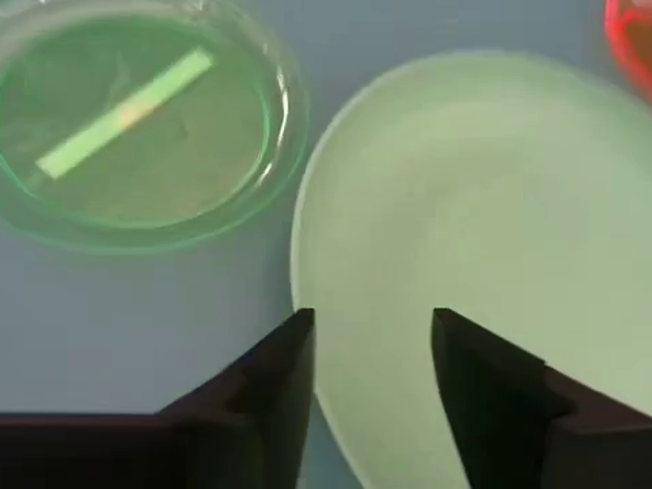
Only counting the approach direction, the light green plate at (x=510, y=201) is forward of the fingertip plane by 12.1 cm.
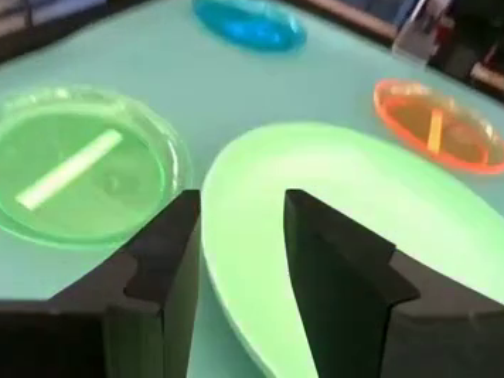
Only counting the approach direction, the small green plate at (x=72, y=167) is forward of the fingertip plane by 20.0 cm.
